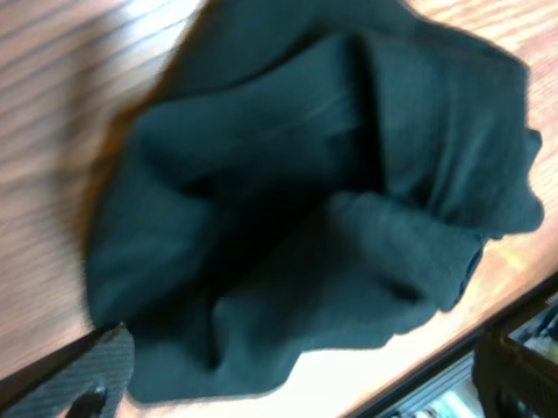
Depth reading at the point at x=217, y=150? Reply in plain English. Around 17.2 centimetres.
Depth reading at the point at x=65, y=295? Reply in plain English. Around 18.8 centimetres.
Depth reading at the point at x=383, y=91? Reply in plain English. Around 17.3 centimetres.
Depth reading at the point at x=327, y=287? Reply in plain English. Around 18.0 centimetres.
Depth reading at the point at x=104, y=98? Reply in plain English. Around 15.1 centimetres.
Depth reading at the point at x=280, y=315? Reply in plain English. Around 18.3 centimetres.
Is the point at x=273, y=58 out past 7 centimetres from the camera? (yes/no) yes
